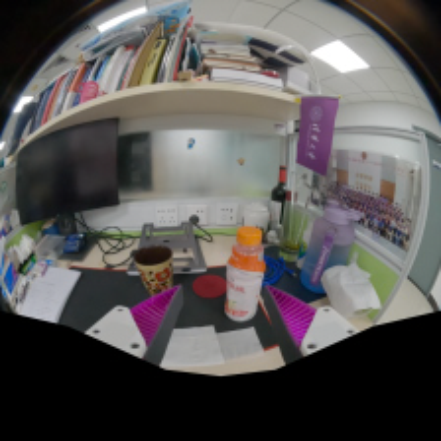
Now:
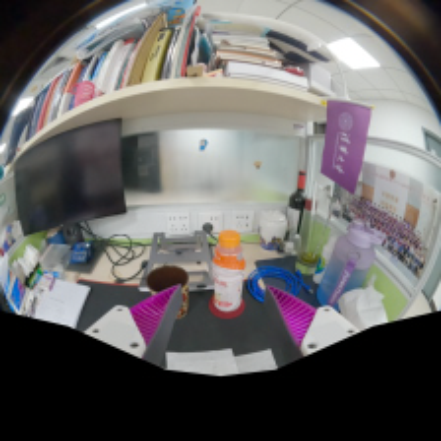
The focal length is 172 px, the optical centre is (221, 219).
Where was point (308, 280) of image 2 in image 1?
[290, 266]
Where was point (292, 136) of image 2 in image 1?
[273, 135]
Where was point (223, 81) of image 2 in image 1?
[208, 84]
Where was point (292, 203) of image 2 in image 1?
[274, 197]
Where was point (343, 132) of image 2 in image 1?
[314, 123]
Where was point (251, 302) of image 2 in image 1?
hidden
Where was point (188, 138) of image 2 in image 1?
[177, 138]
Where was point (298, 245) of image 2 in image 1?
[280, 234]
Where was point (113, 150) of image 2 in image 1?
[110, 146]
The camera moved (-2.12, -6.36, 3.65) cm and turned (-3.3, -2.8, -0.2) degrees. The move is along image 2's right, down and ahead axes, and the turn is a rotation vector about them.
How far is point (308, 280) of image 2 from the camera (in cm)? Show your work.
Same point in image 1: (290, 266)
Lens distortion: too large to triangulate
Depth by eye ≈ 44.1 cm
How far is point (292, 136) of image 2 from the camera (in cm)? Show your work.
Same point in image 1: (273, 135)
Lens distortion: too large to triangulate
Depth by eye ≈ 55.1 cm
